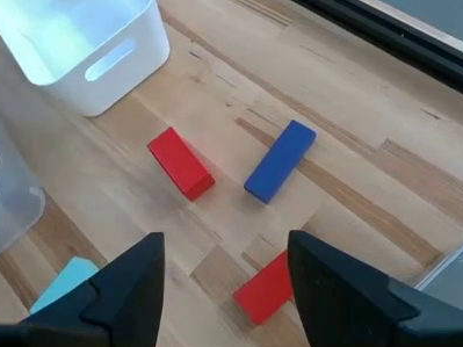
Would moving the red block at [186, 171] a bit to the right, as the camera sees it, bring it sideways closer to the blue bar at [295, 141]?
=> yes
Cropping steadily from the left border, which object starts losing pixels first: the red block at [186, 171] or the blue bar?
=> the red block
